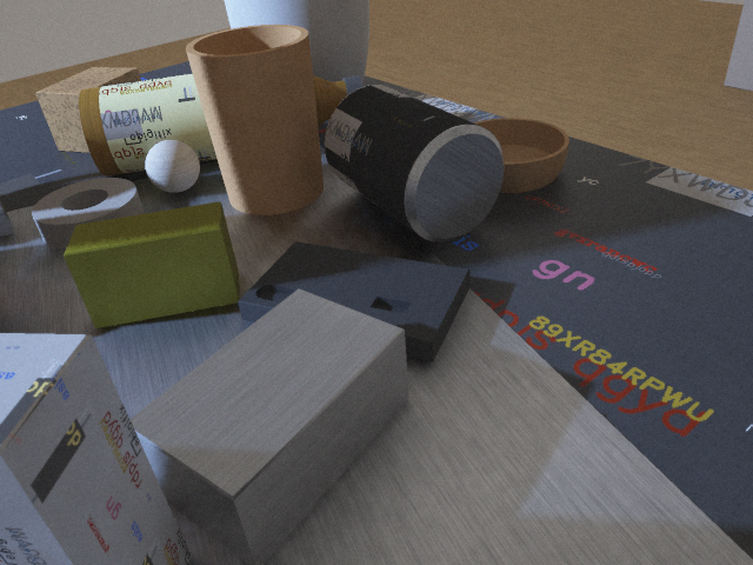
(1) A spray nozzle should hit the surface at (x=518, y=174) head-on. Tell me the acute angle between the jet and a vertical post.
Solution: about 83°
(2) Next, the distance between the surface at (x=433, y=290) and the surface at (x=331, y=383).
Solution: about 4.3 inches
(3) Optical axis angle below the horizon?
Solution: about 35°
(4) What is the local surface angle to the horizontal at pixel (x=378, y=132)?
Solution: about 43°
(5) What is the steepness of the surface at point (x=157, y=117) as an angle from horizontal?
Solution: about 63°
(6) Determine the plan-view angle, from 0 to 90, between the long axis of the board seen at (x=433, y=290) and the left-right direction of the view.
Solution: about 23°
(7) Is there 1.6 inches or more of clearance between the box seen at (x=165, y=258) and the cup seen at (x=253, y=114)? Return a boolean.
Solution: true
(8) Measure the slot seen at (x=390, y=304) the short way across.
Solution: about 0.4 inches
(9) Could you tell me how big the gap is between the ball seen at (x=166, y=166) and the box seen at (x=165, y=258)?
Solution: about 4.6 inches
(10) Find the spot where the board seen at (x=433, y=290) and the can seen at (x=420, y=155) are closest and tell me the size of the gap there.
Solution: about 0.9 inches
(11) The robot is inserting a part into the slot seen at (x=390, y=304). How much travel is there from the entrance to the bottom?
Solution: about 0.2 inches
